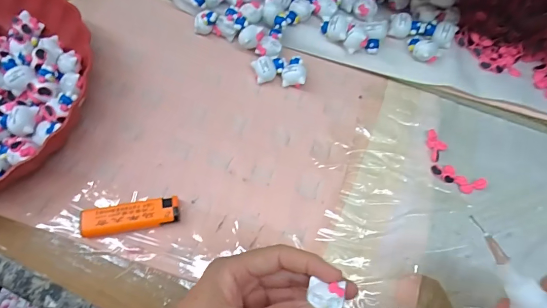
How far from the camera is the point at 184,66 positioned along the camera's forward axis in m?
0.399

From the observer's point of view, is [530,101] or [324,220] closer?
[324,220]

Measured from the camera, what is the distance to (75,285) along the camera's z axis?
304mm

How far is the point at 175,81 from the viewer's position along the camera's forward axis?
38.9cm

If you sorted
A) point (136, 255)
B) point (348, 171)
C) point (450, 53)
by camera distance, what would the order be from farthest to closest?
point (450, 53) → point (348, 171) → point (136, 255)

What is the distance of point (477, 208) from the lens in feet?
1.106

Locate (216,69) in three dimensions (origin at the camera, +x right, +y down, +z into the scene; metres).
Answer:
(-0.062, -0.092, 0.395)

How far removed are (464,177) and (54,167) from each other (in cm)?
38.6

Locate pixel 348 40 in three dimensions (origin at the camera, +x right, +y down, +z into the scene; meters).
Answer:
(0.078, -0.118, 0.377)

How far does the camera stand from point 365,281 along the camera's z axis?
30.6 cm

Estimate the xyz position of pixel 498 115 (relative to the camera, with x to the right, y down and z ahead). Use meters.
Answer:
(0.237, -0.041, 0.382)

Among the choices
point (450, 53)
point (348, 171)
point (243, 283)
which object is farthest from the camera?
point (450, 53)

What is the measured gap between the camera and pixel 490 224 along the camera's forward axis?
331 millimetres

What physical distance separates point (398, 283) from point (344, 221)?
6.6cm

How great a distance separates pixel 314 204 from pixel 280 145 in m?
0.068

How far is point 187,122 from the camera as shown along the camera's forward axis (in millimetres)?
366

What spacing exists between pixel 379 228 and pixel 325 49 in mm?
197

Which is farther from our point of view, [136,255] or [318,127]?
[318,127]

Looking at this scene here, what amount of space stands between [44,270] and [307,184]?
0.240 meters

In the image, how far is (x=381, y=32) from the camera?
1.243ft

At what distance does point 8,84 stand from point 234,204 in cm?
23.6

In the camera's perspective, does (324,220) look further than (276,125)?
No

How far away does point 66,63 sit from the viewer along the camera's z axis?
35.8 cm
